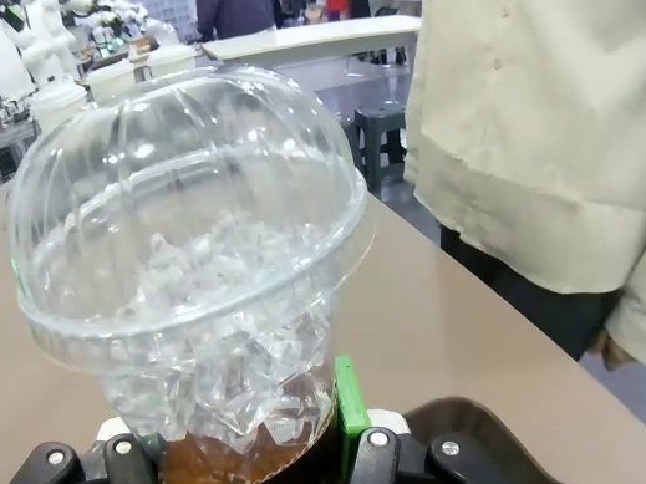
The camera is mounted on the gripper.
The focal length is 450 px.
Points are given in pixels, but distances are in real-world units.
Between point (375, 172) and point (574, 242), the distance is 198.4 cm.
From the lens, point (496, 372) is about 30.3 cm away.
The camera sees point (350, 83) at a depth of 443.5 cm.
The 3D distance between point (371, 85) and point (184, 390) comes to 457.1 cm.
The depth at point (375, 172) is 235.4 cm.
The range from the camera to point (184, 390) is 8.7 cm.
